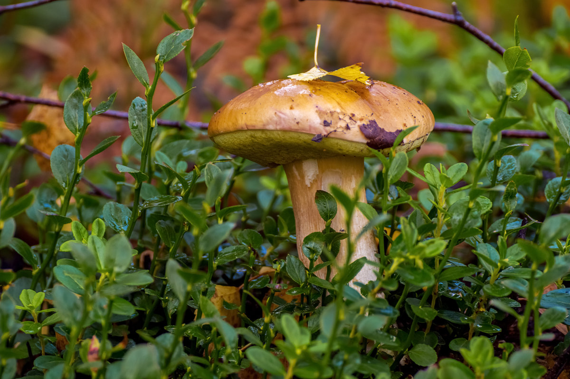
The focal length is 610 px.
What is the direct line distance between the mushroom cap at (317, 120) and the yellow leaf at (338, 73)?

1.4 in

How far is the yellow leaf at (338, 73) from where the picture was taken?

10.8 in

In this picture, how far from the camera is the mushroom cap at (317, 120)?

9.8 in

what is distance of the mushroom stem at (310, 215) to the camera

11.7 in

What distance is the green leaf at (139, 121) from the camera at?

10.2 in

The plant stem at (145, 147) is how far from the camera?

10.2 in

